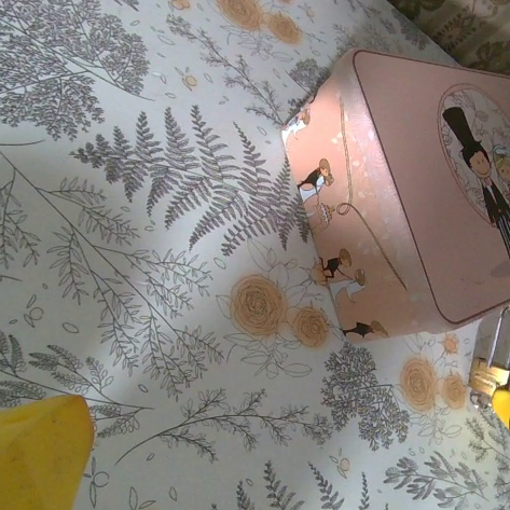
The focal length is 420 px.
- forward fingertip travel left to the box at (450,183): 19 centimetres
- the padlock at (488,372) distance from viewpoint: 34 centimetres
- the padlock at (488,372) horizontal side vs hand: Right
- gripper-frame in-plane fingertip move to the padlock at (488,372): Right by 16 centimetres, down by 16 centimetres
